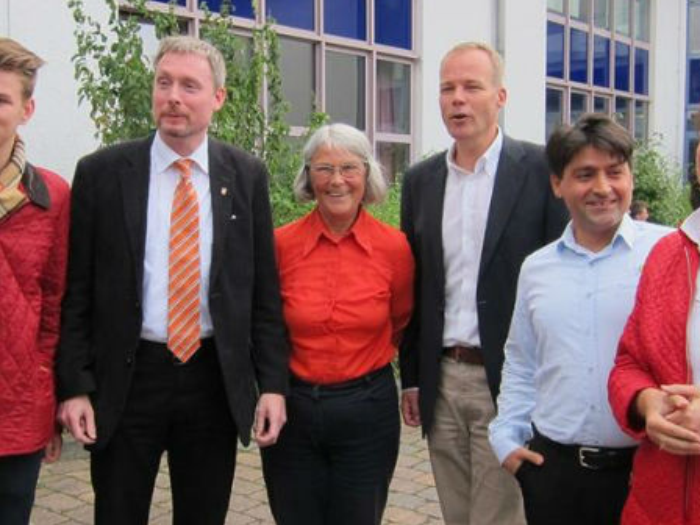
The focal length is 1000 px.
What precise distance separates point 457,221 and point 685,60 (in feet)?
60.2

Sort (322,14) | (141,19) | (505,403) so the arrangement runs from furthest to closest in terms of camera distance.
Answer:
(322,14)
(141,19)
(505,403)

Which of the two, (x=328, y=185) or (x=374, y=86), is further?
(x=374, y=86)

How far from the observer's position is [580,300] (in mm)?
2624

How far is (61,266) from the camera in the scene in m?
2.88

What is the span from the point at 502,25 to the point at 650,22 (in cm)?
676

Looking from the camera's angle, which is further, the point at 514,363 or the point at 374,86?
the point at 374,86

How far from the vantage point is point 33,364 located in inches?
109

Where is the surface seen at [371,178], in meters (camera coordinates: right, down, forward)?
(0.07, -0.27, 3.20)

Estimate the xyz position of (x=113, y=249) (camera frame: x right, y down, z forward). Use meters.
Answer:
(-0.71, -0.04, 2.97)

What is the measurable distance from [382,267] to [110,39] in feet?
17.2

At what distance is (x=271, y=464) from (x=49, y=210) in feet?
3.54

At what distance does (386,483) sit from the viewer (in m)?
3.28

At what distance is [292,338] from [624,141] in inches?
47.0

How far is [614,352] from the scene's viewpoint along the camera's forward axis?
2568mm

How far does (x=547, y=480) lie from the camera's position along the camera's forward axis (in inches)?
103

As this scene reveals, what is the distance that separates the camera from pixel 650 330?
2291mm

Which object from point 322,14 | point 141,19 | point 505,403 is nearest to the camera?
point 505,403

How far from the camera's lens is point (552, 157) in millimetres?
2756

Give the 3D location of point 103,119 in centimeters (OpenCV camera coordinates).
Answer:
(-158, -92, 640)

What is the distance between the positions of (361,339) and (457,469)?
52cm

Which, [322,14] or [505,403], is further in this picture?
[322,14]

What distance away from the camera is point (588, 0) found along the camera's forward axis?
53.1 feet
